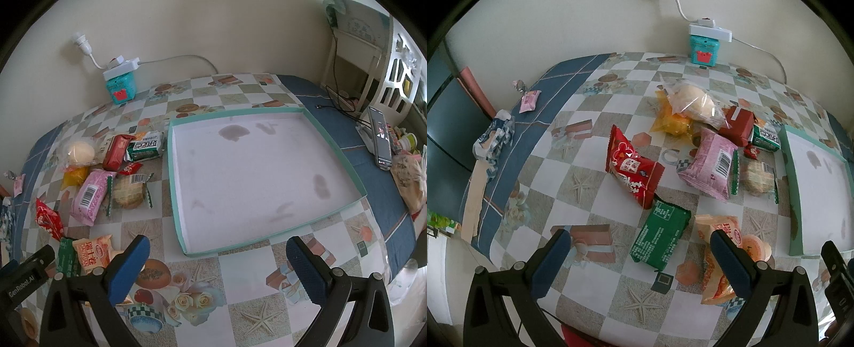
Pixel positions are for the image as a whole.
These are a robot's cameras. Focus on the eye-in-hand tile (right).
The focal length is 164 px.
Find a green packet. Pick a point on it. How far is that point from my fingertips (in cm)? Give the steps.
Where the fingertips would meet: at (639, 226), depth ~ 13.1 cm
Green packet: at (662, 237), depth ~ 16.2 cm
Forward = object depth - fingertip depth = 16.2 - 13.1 = 3.1 cm
Right of the fingertips ~ 2.3 cm
Down from the fingertips ~ 2.1 cm
Total distance = sqrt(forward**2 + right**2 + down**2) = sqrt(3.1**2 + 2.3**2 + 2.1**2) = 4.4 cm
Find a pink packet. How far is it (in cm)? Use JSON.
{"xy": [712, 163], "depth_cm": 17.4}
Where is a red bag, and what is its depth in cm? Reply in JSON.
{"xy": [632, 171], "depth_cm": 16.4}
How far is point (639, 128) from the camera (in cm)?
25.9
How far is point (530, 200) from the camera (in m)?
0.227
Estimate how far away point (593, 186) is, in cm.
22.3
